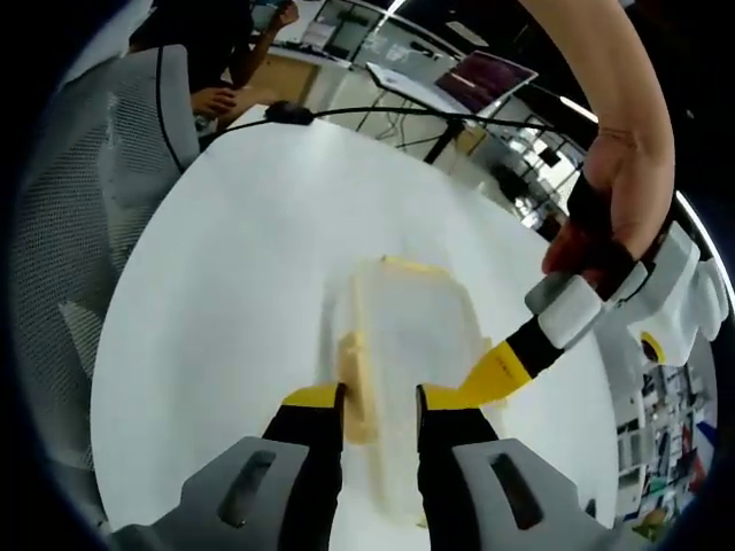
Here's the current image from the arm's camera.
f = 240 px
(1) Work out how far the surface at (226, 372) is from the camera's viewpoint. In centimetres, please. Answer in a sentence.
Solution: Looking through the camera, the surface at (226, 372) is about 14 centimetres away.
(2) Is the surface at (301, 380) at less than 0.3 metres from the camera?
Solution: Yes.
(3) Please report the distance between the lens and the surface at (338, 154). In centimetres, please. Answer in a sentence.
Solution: From the viewpoint of this photo, the surface at (338, 154) is 37 centimetres away.
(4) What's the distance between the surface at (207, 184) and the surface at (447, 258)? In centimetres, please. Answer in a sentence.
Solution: Measured in 3D, the distance from the surface at (207, 184) to the surface at (447, 258) is 33 centimetres.
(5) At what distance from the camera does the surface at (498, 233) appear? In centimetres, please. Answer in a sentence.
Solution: From the viewpoint of this photo, the surface at (498, 233) is 53 centimetres away.
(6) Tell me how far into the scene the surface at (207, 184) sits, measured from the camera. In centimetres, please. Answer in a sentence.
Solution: The distance from the camera to the surface at (207, 184) is 21 centimetres.
